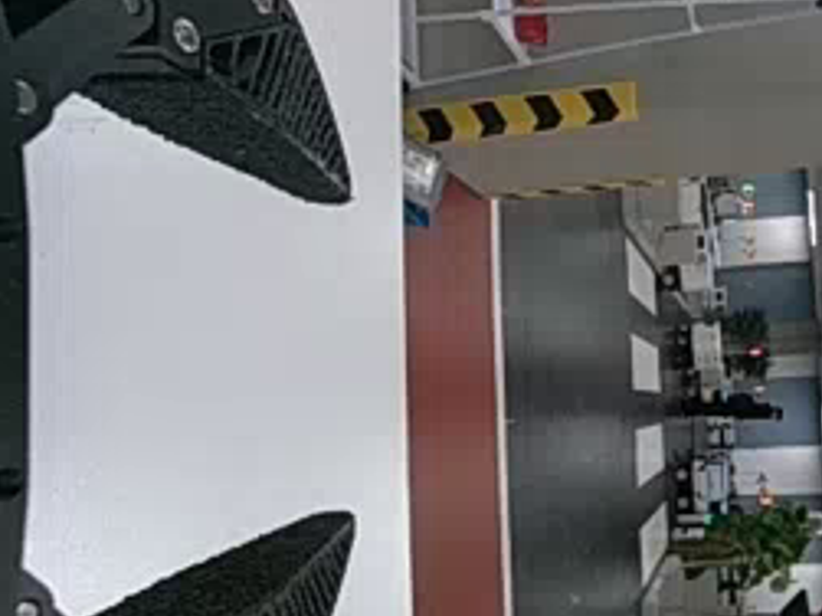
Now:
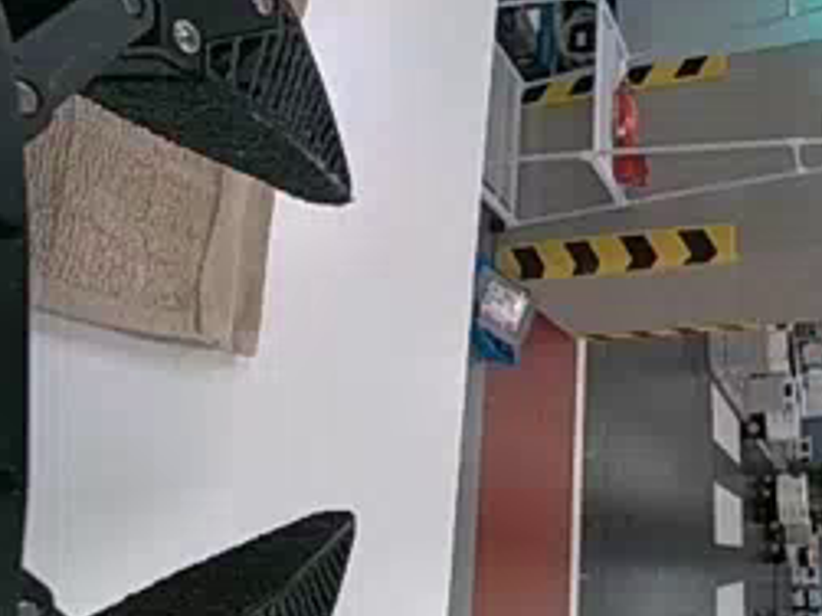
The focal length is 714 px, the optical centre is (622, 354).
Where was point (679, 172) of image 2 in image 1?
[579, 31]
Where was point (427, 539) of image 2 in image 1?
[387, 360]
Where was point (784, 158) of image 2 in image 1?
[679, 18]
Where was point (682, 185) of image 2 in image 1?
[583, 44]
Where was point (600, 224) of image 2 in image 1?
[505, 84]
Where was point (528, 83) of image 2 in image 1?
out of view
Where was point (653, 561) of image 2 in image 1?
[575, 408]
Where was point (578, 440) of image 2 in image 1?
[496, 298]
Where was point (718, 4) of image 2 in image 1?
out of view
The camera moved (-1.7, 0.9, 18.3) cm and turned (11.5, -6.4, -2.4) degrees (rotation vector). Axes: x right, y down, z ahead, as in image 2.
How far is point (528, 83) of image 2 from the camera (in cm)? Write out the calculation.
In image 1: out of view, so can't triangulate
Depth by eye ≈ 250.1 cm
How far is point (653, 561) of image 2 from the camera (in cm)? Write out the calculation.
In image 1: (575, 408)
Lens distortion: small
With the camera's turn undone = (575, 408) rotated by (-11.5, 6.4, 2.4) degrees = (649, 556)
Parallax in y = 556 - 561 = -5 px, too small to triangulate
Depth by eye ≈ 434.2 cm
